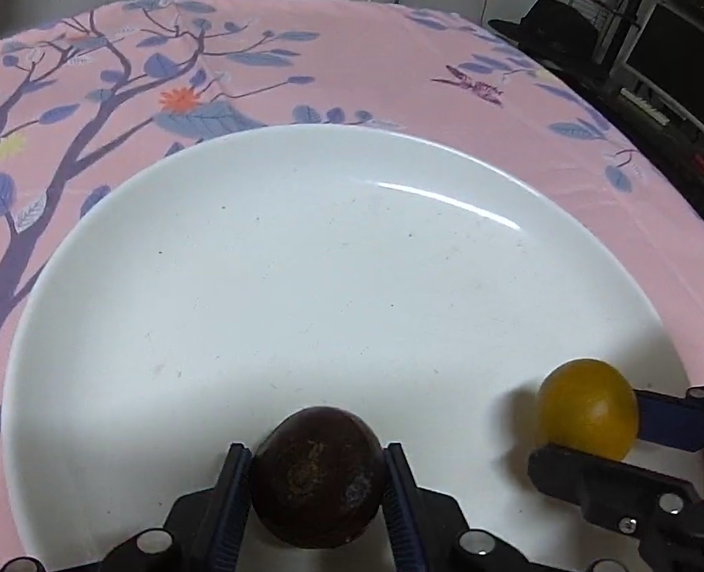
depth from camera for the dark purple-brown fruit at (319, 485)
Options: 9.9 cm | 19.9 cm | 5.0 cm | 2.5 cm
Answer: 9.9 cm
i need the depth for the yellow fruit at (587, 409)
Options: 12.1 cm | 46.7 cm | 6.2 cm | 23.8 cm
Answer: 12.1 cm
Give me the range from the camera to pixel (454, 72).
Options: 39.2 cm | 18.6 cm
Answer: 39.2 cm
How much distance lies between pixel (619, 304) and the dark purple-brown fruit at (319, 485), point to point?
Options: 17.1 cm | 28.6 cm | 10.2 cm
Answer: 17.1 cm
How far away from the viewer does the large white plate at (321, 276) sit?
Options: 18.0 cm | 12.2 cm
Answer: 18.0 cm
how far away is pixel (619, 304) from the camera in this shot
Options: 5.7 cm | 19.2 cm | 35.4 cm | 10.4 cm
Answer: 19.2 cm
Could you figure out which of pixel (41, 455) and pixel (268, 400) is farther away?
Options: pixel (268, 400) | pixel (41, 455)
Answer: pixel (268, 400)
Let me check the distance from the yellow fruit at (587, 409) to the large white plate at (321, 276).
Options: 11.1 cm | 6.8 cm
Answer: 11.1 cm
